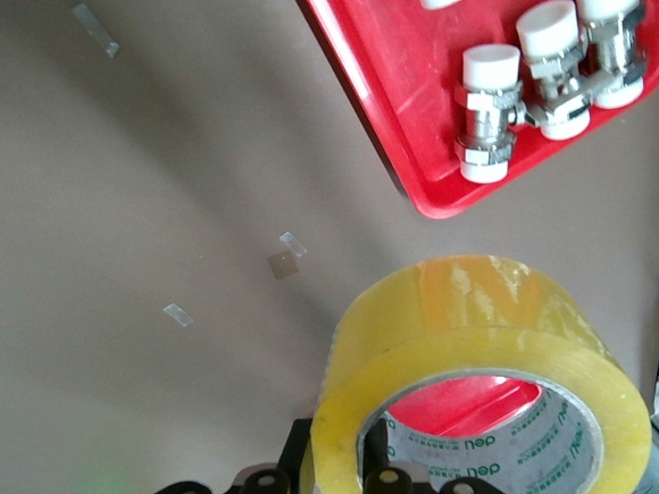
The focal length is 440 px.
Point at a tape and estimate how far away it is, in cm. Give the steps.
Position in the image: (456, 317)
Endpoints: (324, 385), (642, 402)
Size in the image = √((642 - 324)² + (402 - 385)²) = 318 px
Physical size ≈ 9.4 cm
Distance = focal length · physical size / size in the image = 440 · 9.4 / 318 = 13.0 cm
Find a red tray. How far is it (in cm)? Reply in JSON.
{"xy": [392, 50], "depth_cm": 32.5}
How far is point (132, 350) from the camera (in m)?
0.442
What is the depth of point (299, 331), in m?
0.498
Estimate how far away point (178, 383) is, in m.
0.493
